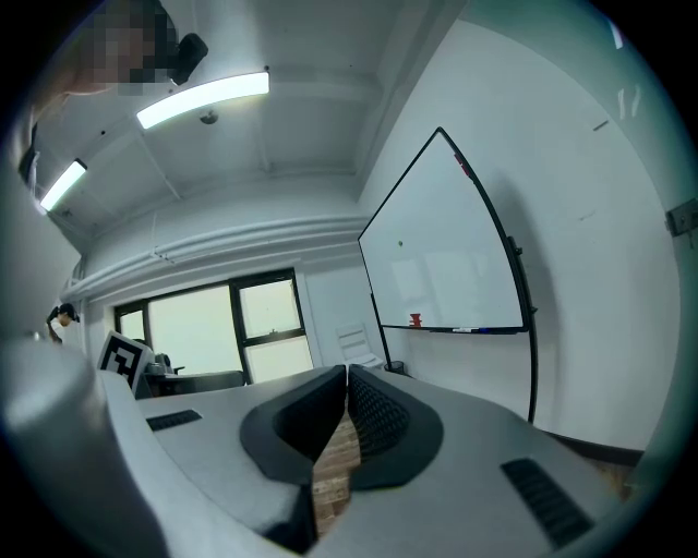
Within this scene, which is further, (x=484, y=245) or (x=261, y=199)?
(x=261, y=199)

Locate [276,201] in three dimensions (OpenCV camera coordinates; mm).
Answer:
(-1005, -1132, 2057)

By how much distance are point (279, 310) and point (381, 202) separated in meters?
1.876

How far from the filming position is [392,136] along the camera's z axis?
4.150 ft

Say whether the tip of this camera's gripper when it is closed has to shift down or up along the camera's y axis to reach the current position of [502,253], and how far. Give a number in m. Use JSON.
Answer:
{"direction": "up", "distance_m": 0.157}

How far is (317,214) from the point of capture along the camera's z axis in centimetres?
214.1

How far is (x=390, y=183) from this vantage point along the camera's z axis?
4.886 feet

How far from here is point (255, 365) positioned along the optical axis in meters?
1.906

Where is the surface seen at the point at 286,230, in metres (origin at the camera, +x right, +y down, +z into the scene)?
(-0.684, -0.569, 1.702)

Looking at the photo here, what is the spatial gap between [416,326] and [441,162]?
93.4 centimetres

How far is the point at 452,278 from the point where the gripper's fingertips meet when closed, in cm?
77.9

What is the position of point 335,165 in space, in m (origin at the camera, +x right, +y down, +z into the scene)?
(-0.226, -1.967, 2.426)

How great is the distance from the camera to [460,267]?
65.1 centimetres

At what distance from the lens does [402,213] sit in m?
0.951

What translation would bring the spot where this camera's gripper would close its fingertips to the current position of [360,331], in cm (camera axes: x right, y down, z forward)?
(15.3, 57.2, 192.9)

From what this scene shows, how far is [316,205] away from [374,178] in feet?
2.878

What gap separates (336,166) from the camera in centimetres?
242.8

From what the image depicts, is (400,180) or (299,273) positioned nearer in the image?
(400,180)

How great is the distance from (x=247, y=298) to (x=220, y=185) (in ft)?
5.852

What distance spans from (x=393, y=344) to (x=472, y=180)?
6.332ft

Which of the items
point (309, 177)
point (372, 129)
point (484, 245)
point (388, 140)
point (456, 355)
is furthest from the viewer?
point (309, 177)

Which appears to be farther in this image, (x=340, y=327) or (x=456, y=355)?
(x=340, y=327)

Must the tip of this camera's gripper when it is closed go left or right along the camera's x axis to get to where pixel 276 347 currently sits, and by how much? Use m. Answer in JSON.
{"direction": "left", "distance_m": 0.957}

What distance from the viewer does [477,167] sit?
2.241 feet

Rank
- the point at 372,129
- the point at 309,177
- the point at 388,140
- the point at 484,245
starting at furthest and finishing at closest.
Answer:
the point at 309,177 > the point at 372,129 > the point at 388,140 > the point at 484,245

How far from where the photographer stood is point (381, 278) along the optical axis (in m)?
1.372

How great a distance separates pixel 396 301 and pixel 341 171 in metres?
2.365
